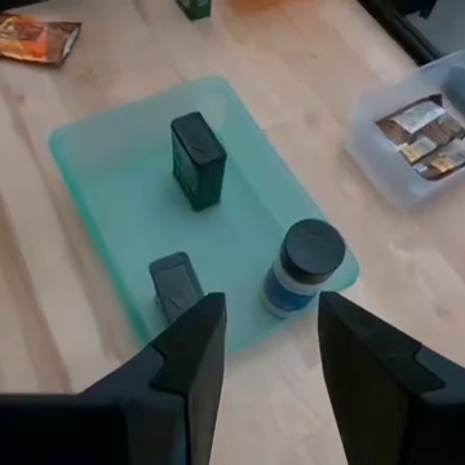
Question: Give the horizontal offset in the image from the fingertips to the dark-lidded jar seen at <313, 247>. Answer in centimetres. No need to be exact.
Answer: 5 cm to the right.

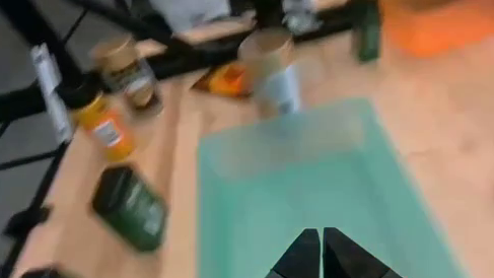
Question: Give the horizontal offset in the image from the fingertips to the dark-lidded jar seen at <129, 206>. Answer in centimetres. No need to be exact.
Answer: 16 cm to the left.

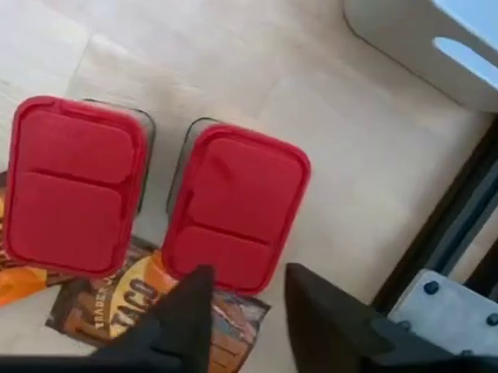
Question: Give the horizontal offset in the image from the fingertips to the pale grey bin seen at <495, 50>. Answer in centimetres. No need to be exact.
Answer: 10 cm to the right.

